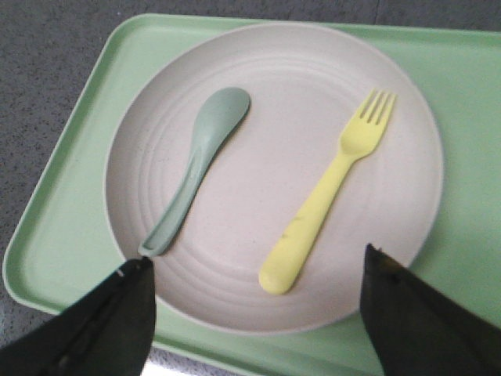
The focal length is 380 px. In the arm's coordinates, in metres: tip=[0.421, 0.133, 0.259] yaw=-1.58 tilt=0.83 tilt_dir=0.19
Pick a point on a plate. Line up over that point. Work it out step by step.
Plate: at (274, 168)
Spot straight below the gripper: (301, 320)
Offset right in the picture ≈ -0.014 m
Offset up in the picture ≈ 0.107 m
Picture right, in the arm's axes = (cos(yaw), sin(yaw)) = (cos(-1.58), sin(-1.58)) = (-0.009, -1.000)
Picture up, in the arm's axes = (-sin(yaw), cos(yaw)) = (1.000, -0.009)
Move = offset right × picture right + offset up × picture up = -0.014 × (-0.009, -1.000) + 0.107 × (1.000, -0.009) = (0.107, 0.013) m
New position = tip + move = (0.421, 0.133) + (0.107, 0.013) = (0.528, 0.146) m
Length of the move = √(0.107² + 0.013²) = 0.108 m
Lined up before the move (within 0.02 m)? 0.108 ≥ 0.02, so no
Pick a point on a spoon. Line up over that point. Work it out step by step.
Spoon: at (200, 160)
Spot straight below the gripper: (301, 320)
Offset right in the picture ≈ -0.068 m
Offset up in the picture ≈ 0.115 m
Picture right, in the arm's axes = (cos(yaw), sin(yaw)) = (cos(-1.58), sin(-1.58)) = (-0.009, -1.000)
Picture up, in the arm's axes = (-sin(yaw), cos(yaw)) = (1.000, -0.009)
Move = offset right × picture right + offset up × picture up = -0.068 × (-0.009, -1.000) + 0.115 × (1.000, -0.009) = (0.116, 0.067) m
New position = tip + move = (0.421, 0.133) + (0.116, 0.067) = (0.537, 0.200) m
Length of the move = √(0.116² + 0.067²) = 0.134 m
Lined up before the move (within 0.02 m)? 0.134 ≥ 0.02, so no
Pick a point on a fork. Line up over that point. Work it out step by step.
Fork: at (329, 192)
Spot straight below the gripper: (301, 320)
Offset right in the picture ≈ 0.022 m
Offset up in the picture ≈ 0.081 m
Picture right, in the arm's axes = (cos(yaw), sin(yaw)) = (cos(-1.58), sin(-1.58)) = (-0.009, -1.000)
Picture up, in the arm's axes = (-sin(yaw), cos(yaw)) = (1.000, -0.009)
Move = offset right × picture right + offset up × picture up = 0.022 × (-0.009, -1.000) + 0.081 × (1.000, -0.009) = (0.081, -0.023) m
New position = tip + move = (0.421, 0.133) + (0.081, -0.023) = (0.502, 0.110) m
Length of the move = √(0.081² + (-0.023)²) = 0.084 m
Lined up before the move (within 0.02 m)? 0.084 ≥ 0.02, so no
